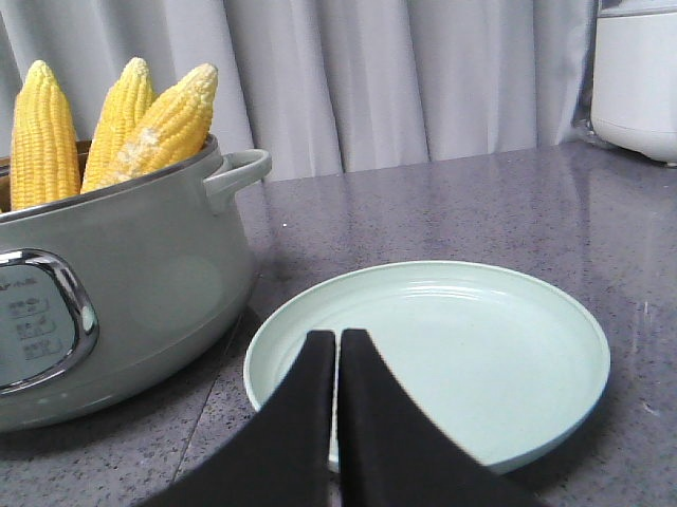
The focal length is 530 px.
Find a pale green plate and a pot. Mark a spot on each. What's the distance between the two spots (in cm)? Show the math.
Pale green plate: pixel (494, 351), depth: about 31.3 cm
Pot: pixel (125, 277), depth: about 28.7 cm
Gap in the image plane: about 21.3 cm
Depth gap = 31.3 - 28.7 = 2.6 cm
Straight-line distance = sqrt(gap in the image plane^2 + depth gap^2) = sqrt(21.3^2 + 2.6^2) = 21.5 cm
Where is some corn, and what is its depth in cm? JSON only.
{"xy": [130, 97], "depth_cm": 42.7}
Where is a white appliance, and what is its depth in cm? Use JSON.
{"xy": [633, 115], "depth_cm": 60.3}
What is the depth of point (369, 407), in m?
0.084
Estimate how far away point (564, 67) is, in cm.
73.0
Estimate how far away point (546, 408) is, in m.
0.261
